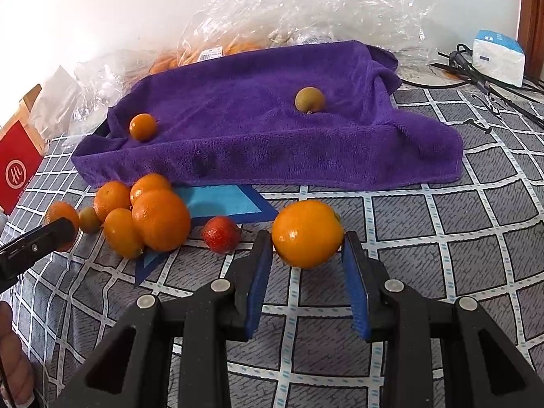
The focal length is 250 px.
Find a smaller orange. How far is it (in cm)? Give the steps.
Location: (307, 234)
Endpoints: (274, 245), (340, 222)
Apparent size = sqrt((340 - 274)^2 + (245 - 222)^2) = 70 px
Physical size ≈ 3.2 cm
Depth = focal length * physical size / apparent size = 250 * 3.2 / 70 = 11.4 cm
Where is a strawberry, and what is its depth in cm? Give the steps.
Location: (221, 234)
Endpoints: (210, 219), (233, 251)
Apparent size = sqrt((233 - 210)^2 + (251 - 219)^2) = 39 px
Physical size ≈ 2.3 cm
Depth = focal length * physical size / apparent size = 250 * 2.3 / 39 = 14.7 cm
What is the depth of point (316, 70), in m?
0.30
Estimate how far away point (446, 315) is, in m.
0.06
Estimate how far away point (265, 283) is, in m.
0.09
